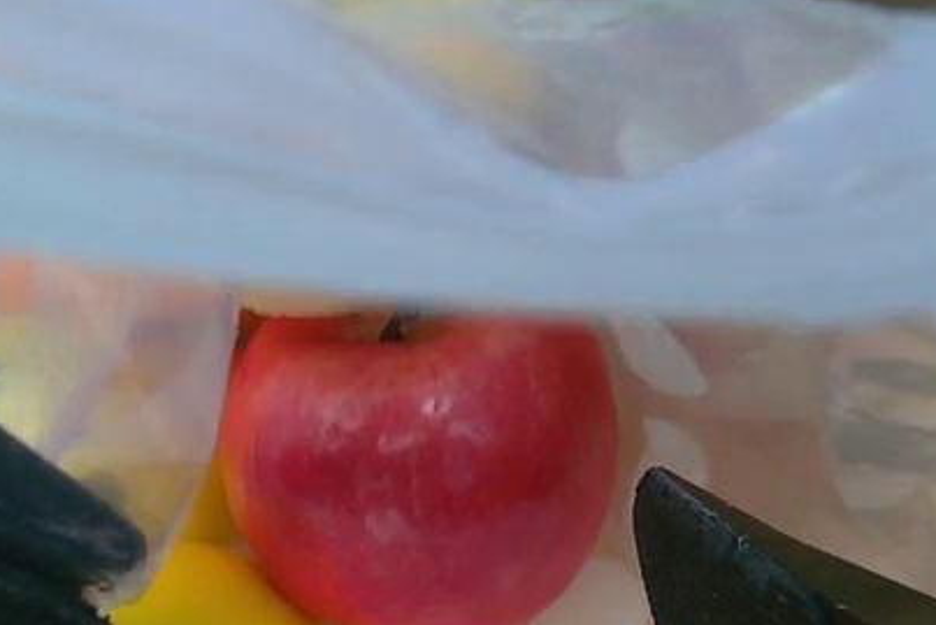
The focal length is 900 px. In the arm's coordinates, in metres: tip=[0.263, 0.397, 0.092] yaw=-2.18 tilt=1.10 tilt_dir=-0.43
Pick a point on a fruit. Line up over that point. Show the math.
Fruit: pixel (421, 479)
Going straight down, the gripper lands at: (395, 507)
Offset right in the picture ≈ 0.005 m
Offset up in the picture ≈ 0.005 m
Picture right, in the arm's axes = (cos(yaw), sin(yaw)) = (cos(-2.18), sin(-2.18)) = (-0.572, -0.820)
Picture up, in the arm's axes = (-sin(yaw), cos(yaw)) = (0.820, -0.572)
Move = offset right · picture right + offset up · picture up = 0.005 · (-0.572, -0.820) + 0.005 · (0.820, -0.572) = (0.001, -0.007) m
Target = tip + move = (0.263, 0.397) + (0.001, -0.007) = (0.264, 0.390) m
Length of the move = √(0.001² + (-0.007)²) = 0.007 m
Lined up already (within 0.02 m)? 0.007 < 0.02, so yes
